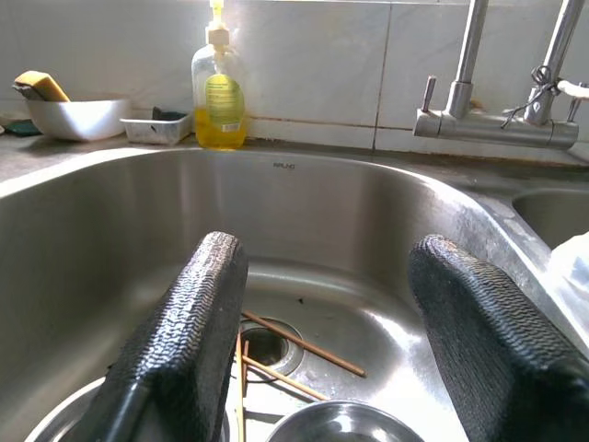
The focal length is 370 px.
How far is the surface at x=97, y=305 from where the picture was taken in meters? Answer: ~0.449 m
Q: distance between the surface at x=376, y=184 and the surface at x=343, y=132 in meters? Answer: ~0.110 m
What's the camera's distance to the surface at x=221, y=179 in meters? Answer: ~0.528 m
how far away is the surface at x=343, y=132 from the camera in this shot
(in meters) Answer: ~0.546 m
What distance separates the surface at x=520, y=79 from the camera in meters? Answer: ~0.477 m
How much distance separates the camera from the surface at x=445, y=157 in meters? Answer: ~0.524 m
